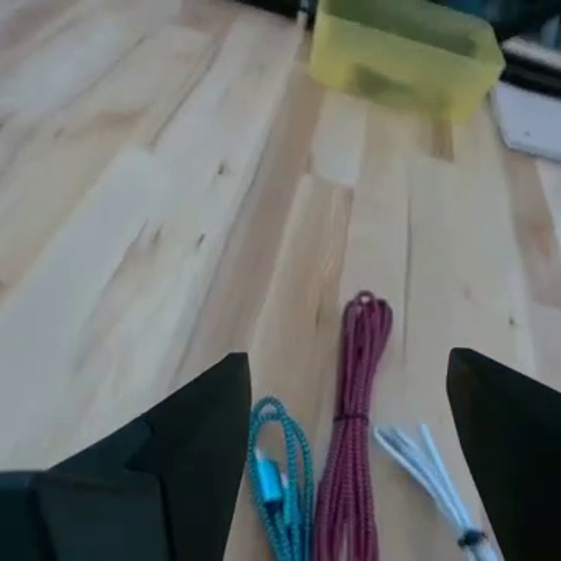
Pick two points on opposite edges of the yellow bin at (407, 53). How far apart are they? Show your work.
Physical size ≈ 17.5 cm
Opposite edges: (315, 27), (497, 77)
Size in the image = √((497 - 315)² + (77 - 27)²) = 189 px
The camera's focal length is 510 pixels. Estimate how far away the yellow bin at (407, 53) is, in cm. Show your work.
Depth = focal length × physical size / size in the image = 510 × 17.5 / 189 = 47.2 cm
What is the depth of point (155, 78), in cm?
43.3
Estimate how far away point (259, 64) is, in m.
0.497
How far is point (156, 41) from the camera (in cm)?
47.7
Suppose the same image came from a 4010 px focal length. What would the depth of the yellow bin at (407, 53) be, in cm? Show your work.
Depth = focal length × physical size / size in the image = 4010 × 17.5 / 189 = 371.3 cm
